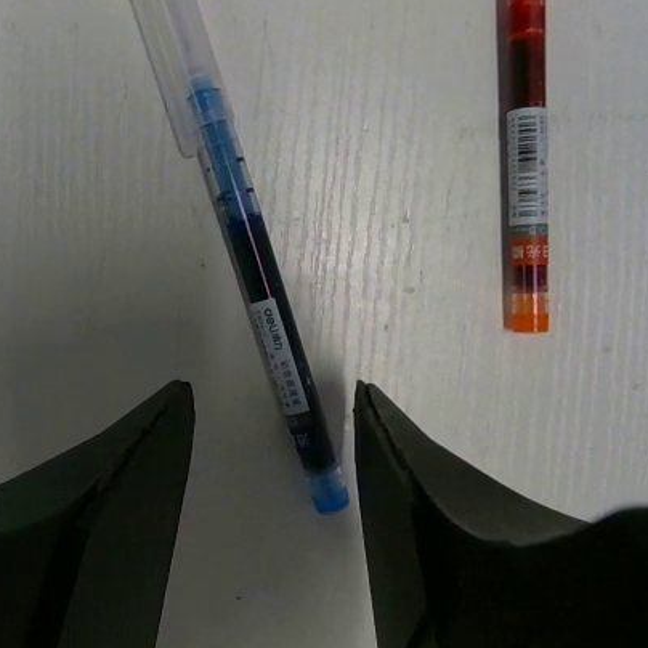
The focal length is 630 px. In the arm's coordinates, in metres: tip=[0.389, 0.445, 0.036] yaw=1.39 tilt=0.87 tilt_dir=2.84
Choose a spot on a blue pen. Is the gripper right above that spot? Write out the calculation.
Blue pen: at (164, 4)
Spot straight below the gripper: (265, 388)
Gap right in the picture ≈ -0.026 m
Gap up in the picture ≈ 0.096 m
Picture right, in the arm's axes = (cos(yaw), sin(yaw)) = (cos(1.39), sin(1.39)) = (0.180, 0.984)
Picture up, in the arm's axes = (-sin(yaw), cos(yaw)) = (-0.984, 0.180)
Move = gap right · picture right + gap up · picture up = -0.026 · (0.180, 0.984) + 0.096 · (-0.984, 0.180) = (-0.099, -0.008) m
Target = tip + move = (0.389, 0.445) + (-0.099, -0.008) = (0.290, 0.437) m
Distance to move = √((-0.099)² + (-0.008)²) = 0.099 m
Lined up (within 0.02 m)? 0.099 ≥ 0.02, so no
